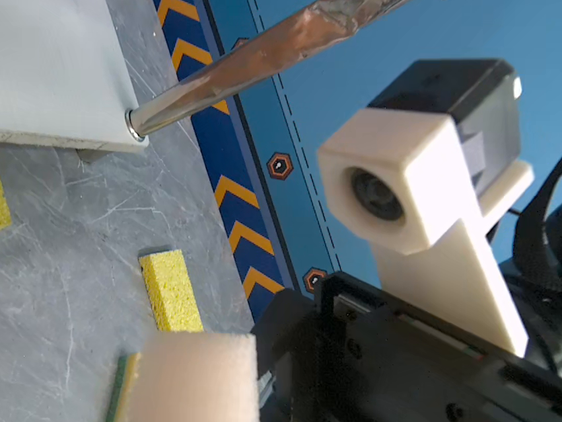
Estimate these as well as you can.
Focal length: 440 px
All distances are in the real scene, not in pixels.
Measured point to point, the point at [548, 108] and the point at [22, 314] are 72.1 cm apart.
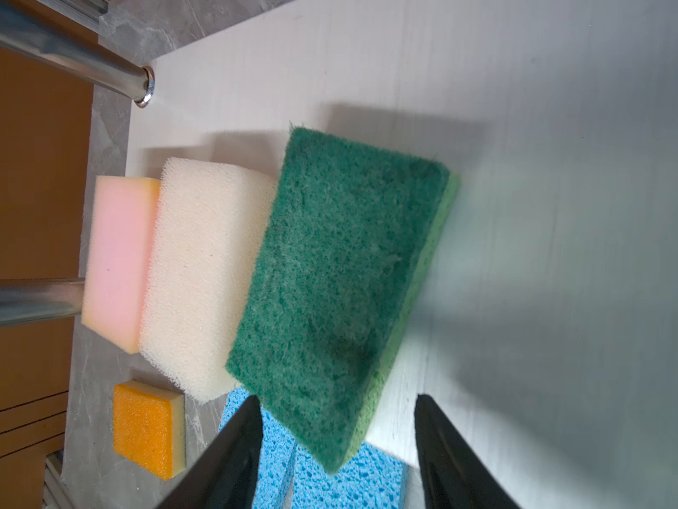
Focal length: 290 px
Measured point to point, the point at [158, 270] and the point at [410, 298] are 14.3 cm apart.
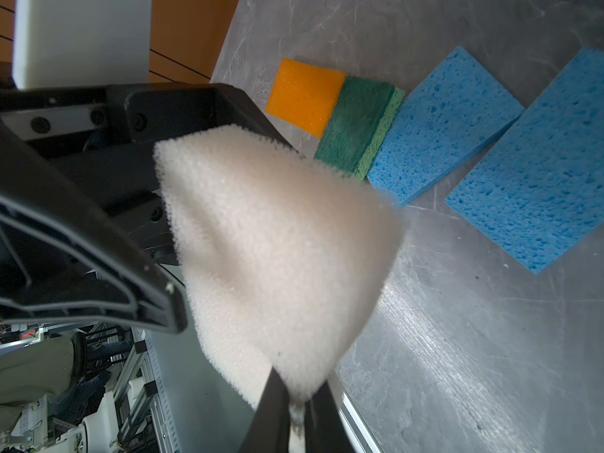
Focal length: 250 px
Measured point to point, the point at [23, 293] and the point at [587, 303] are 29.8 cm apart.
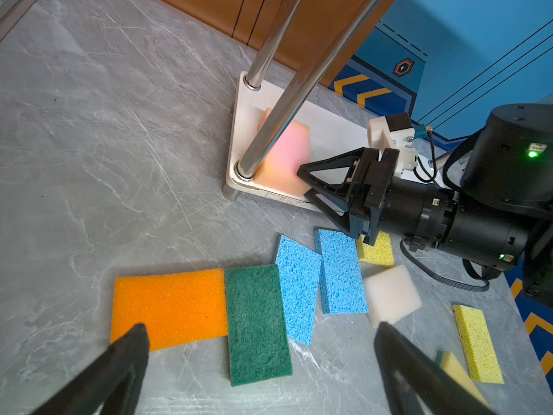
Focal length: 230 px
Measured point to point, the point at [338, 282] and the point at [106, 298] are 30.5 cm apart.
